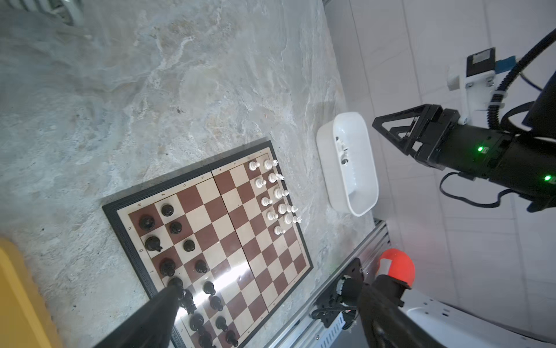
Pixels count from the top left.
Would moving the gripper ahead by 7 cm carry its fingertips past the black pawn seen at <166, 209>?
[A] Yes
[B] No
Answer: [B] No
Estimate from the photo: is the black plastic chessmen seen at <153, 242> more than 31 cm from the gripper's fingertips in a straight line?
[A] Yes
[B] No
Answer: [B] No
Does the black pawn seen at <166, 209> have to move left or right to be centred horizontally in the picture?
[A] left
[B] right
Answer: [B] right
